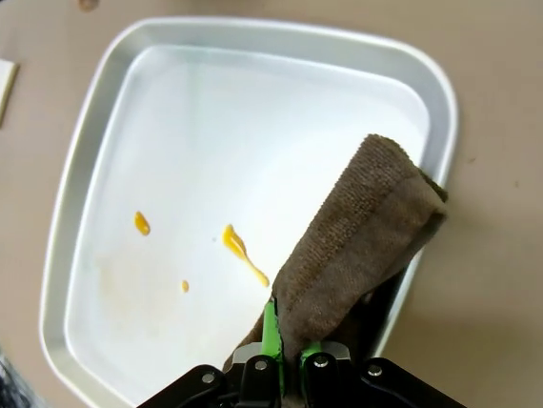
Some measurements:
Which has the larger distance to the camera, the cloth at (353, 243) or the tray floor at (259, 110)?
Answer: tray floor
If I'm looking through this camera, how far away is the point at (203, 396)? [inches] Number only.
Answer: 3.3
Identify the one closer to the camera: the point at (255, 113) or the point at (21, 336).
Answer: point at (255, 113)
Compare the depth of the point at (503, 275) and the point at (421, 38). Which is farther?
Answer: point at (421, 38)
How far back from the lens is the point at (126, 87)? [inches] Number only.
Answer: 11.7
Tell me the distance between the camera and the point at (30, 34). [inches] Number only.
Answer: 16.2
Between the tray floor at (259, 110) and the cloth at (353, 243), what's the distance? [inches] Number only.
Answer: 6.5
